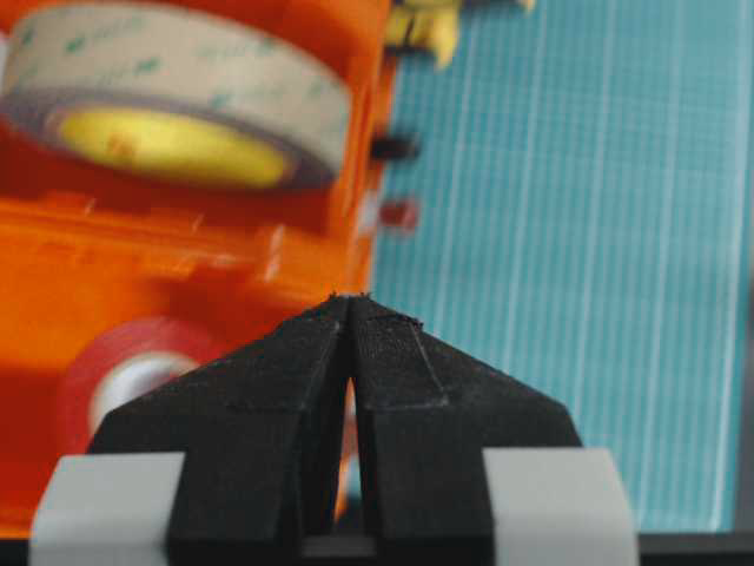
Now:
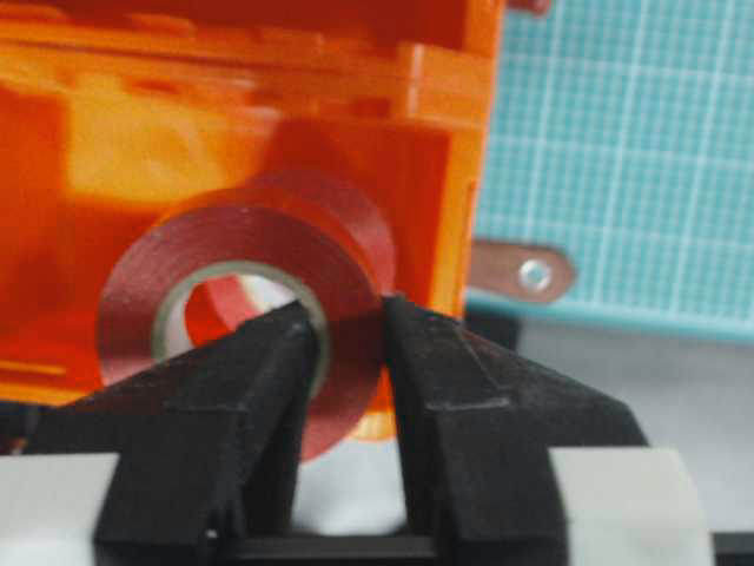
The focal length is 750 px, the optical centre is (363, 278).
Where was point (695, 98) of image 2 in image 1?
[569, 314]
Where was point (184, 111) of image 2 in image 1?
[89, 287]
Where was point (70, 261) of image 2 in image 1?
out of view
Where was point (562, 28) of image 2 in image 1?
[450, 252]
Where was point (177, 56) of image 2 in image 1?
[76, 224]
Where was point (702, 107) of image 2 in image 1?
[576, 322]
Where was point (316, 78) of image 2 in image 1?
[191, 246]
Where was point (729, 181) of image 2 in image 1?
[606, 388]
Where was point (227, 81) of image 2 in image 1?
[116, 246]
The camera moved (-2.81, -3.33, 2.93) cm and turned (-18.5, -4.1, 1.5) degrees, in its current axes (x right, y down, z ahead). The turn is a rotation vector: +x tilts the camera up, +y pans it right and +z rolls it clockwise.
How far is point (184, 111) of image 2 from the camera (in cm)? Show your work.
Match in image 1: (89, 287)
Lens distortion: small
Without the rotation = (89, 287) rotated by (18.5, 4.1, -1.5) degrees = (134, 47)
Disparity in y = 47 − 111 = -64 px
Pixels from centre = 47 − 278 = -231 px
Depth = (focal length × move down − pixels from centre × move ahead) ÷ disparity = (750 × (-3.33) − (-231) × 2.93) ÷ (-64) = (-2497.5 − (-676.83)) ÷ (-64) = -1820.67 ÷ (-64) = 28.4 cm
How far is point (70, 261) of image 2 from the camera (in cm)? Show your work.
Match in image 1: out of view, so can't triangulate
Depth ≈ 29.5 cm
